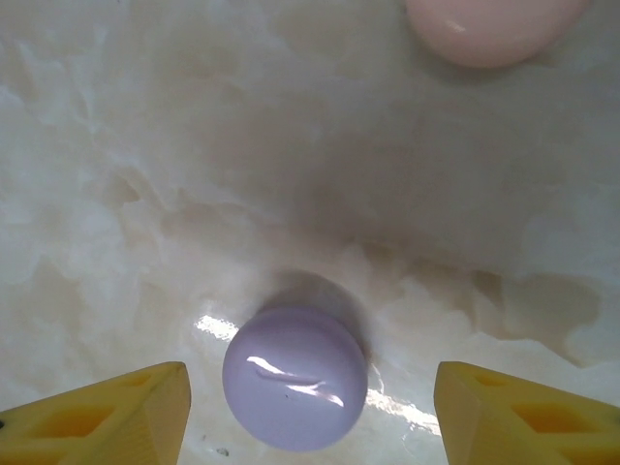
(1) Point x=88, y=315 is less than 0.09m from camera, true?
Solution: No.
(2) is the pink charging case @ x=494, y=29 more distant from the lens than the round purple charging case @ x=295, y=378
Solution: No.
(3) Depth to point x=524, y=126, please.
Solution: Its depth is about 0.115m.
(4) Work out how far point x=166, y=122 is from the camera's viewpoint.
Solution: The depth is 0.136m.
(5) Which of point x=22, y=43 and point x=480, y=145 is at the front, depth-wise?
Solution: Should be point x=480, y=145.
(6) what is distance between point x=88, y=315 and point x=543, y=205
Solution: Looks like 0.173m.
